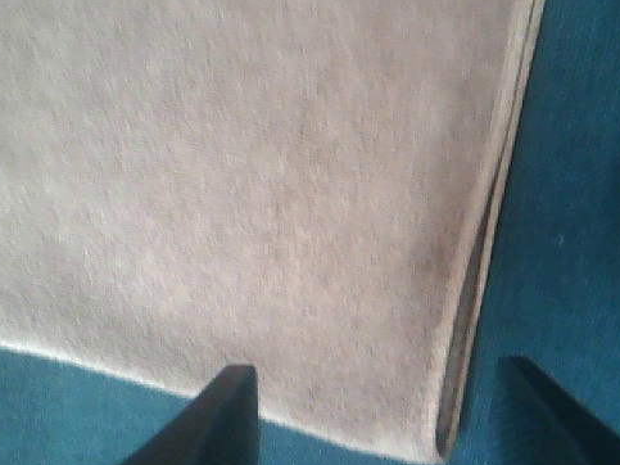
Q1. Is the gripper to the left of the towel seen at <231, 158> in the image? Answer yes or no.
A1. No.

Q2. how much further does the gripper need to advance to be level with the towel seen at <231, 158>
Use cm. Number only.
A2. 9.0

